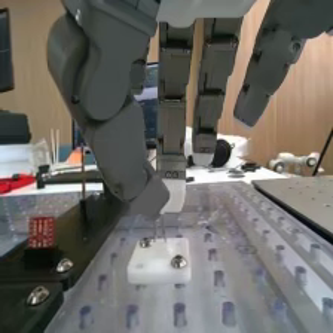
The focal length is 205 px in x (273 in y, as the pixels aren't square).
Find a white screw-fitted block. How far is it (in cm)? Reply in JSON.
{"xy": [155, 271], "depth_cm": 12.3}
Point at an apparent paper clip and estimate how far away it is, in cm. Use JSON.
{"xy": [162, 226], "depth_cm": 20.1}
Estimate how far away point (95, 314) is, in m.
0.105
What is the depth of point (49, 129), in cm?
272.7
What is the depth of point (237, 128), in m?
2.416
